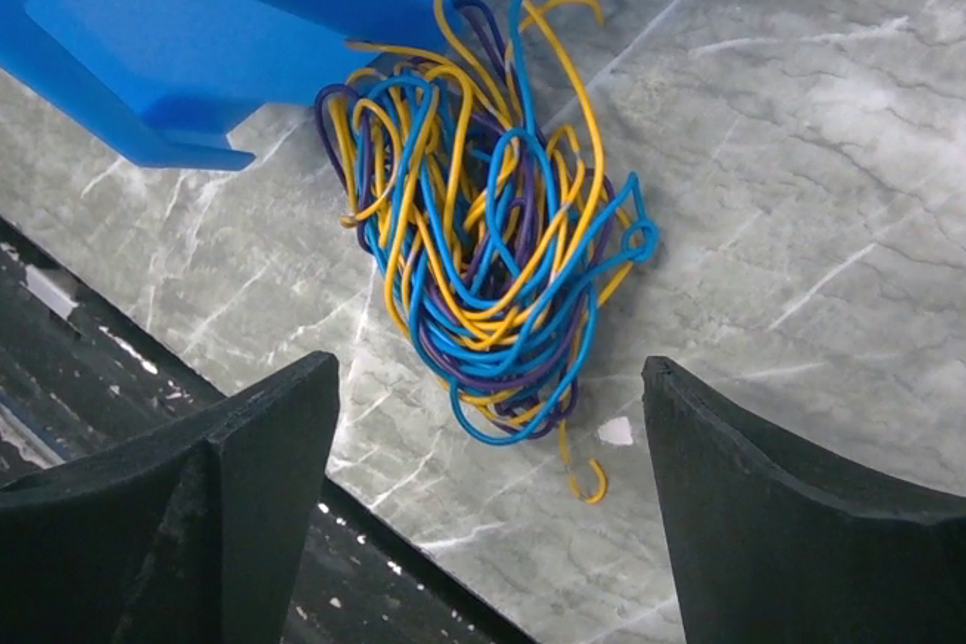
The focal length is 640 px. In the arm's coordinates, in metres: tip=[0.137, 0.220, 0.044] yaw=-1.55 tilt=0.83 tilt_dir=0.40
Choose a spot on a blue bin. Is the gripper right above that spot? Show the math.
Blue bin: at (163, 31)
Where the gripper would land: (487, 367)
Offset right in the image ≈ -0.046 m
Offset up in the image ≈ 0.069 m
Image right, in the arm's axes = (cos(yaw), sin(yaw)) = (cos(-1.55), sin(-1.55)) = (0.021, -1.000)
Image up, in the arm's axes = (-sin(yaw), cos(yaw)) = (1.000, 0.021)
Move = offset right × image right + offset up × image up = -0.046 × (0.021, -1.000) + 0.069 × (1.000, 0.021) = (0.068, 0.047) m
Target = tip + move = (0.137, 0.220) + (0.068, 0.047) = (0.205, 0.267) m
Length of the move = √(0.068² + 0.047²) = 0.083 m
Lined up (within 0.02 m)? 0.083 ≥ 0.02, so no
